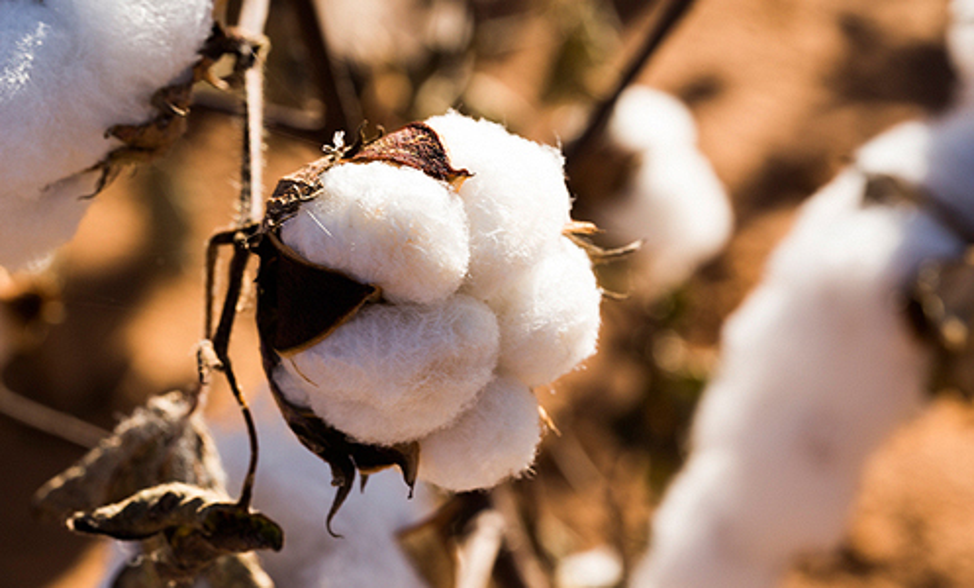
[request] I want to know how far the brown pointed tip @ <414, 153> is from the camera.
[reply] Roughly 0.181 metres
